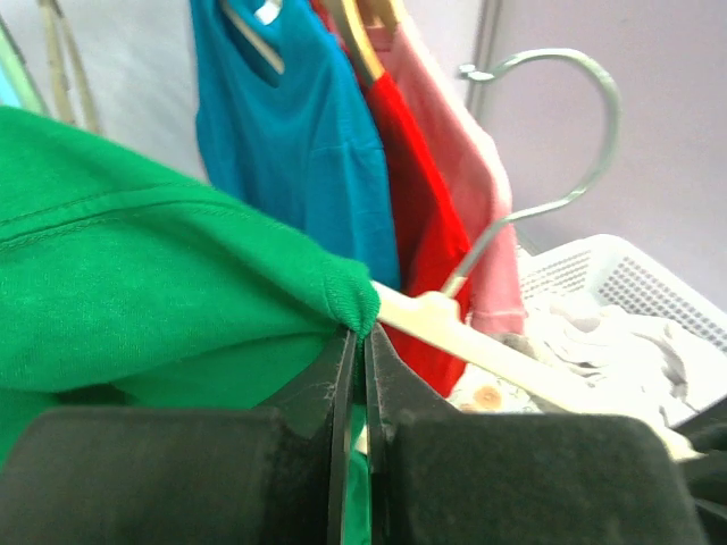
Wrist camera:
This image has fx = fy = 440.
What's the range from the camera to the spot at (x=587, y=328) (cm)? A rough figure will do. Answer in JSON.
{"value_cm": 62}

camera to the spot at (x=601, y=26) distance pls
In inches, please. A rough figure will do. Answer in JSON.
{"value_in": 25}

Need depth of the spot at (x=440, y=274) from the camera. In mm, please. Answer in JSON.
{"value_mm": 378}

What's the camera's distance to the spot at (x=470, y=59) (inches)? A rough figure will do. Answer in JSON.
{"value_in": 33}

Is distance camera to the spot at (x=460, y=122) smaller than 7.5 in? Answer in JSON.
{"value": false}

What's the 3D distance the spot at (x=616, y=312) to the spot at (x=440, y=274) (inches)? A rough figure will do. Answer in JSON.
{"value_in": 18}

